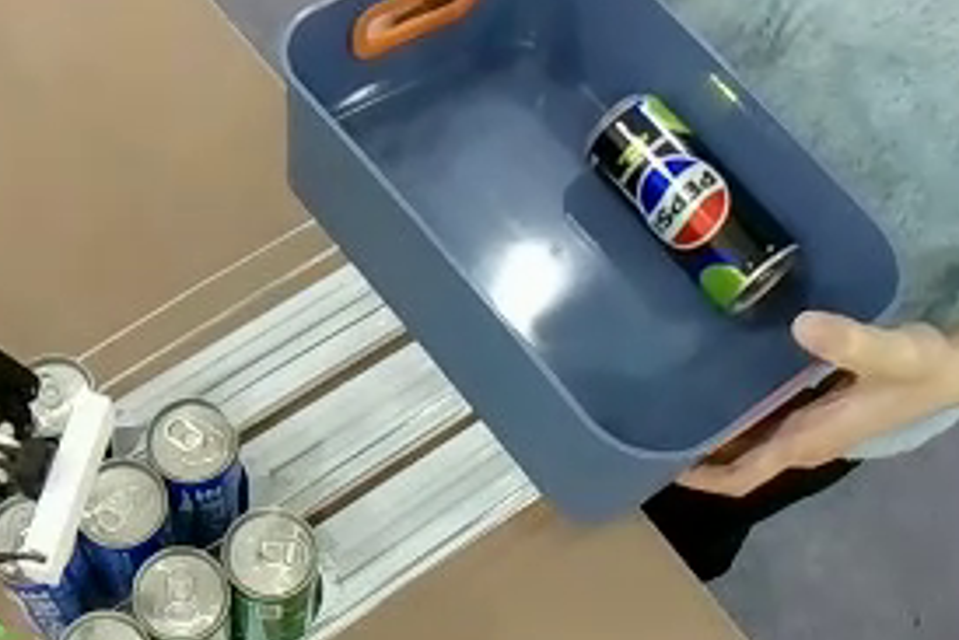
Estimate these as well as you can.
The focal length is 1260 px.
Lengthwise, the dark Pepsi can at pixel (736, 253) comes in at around 13 centimetres.
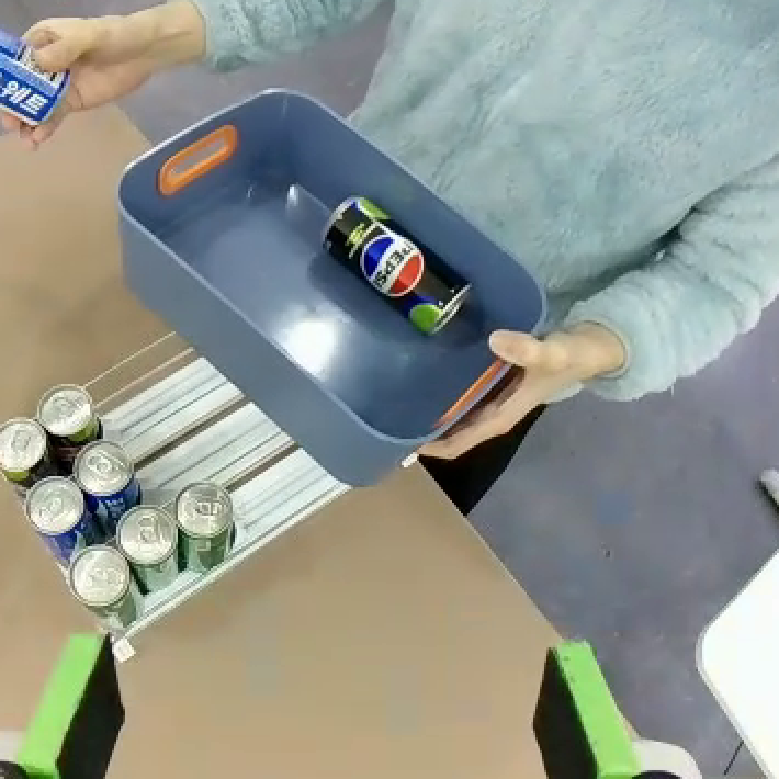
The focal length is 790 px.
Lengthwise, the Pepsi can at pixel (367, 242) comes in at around 13 centimetres.
